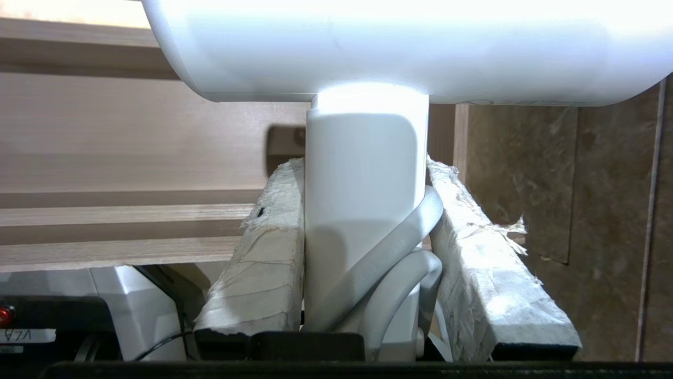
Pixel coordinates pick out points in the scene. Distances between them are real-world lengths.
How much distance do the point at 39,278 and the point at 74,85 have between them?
10.25 inches

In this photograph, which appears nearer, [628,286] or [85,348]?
[628,286]

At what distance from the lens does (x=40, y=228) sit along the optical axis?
12.65 inches

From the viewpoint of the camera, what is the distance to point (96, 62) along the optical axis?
37.6cm

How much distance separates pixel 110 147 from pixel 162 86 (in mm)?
102

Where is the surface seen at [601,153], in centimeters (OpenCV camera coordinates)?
(27.7, -3.8, 34.9)

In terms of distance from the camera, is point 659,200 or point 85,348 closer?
point 659,200

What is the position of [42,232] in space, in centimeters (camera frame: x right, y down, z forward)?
(-28.2, 4.1, 31.6)

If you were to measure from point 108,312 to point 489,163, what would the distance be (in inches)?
24.32

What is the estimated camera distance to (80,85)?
40.5 centimetres

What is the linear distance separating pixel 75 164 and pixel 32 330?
24.4cm

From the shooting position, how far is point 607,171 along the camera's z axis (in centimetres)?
34.3

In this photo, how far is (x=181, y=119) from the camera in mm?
438

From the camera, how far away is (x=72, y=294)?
1.506ft

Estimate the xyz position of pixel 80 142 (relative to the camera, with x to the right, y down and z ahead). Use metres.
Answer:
(-0.320, -0.059, 0.413)

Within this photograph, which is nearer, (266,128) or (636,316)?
(636,316)

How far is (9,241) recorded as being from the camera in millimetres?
297

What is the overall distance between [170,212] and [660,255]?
47.2 centimetres

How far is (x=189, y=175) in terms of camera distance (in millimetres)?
449

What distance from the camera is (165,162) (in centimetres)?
44.0

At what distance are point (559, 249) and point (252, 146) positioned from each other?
0.414 m
